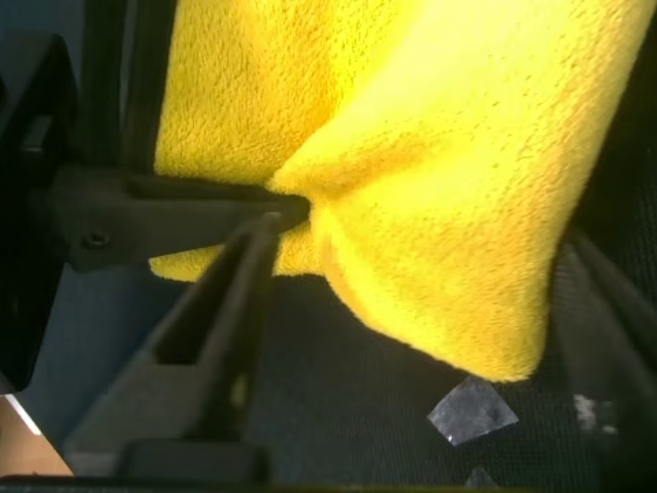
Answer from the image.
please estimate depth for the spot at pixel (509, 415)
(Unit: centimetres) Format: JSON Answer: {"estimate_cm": 14.1}
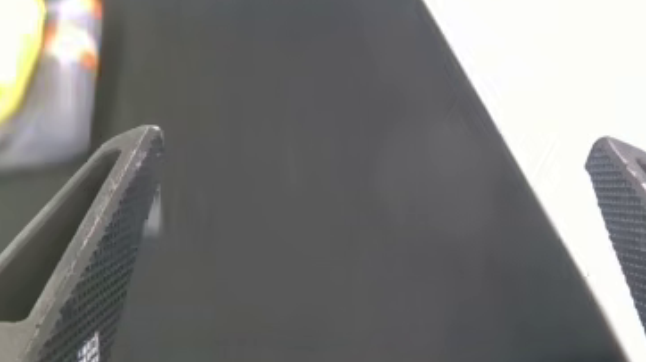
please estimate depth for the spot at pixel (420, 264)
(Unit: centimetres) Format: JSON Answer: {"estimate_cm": 40.4}
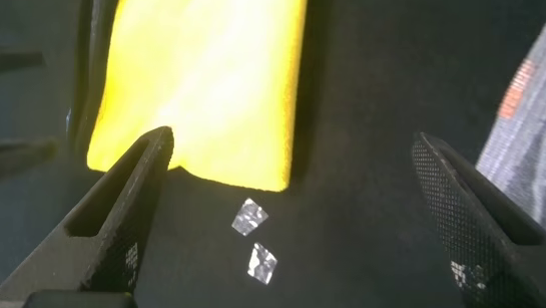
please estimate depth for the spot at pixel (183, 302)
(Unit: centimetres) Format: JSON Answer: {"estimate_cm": 27.6}
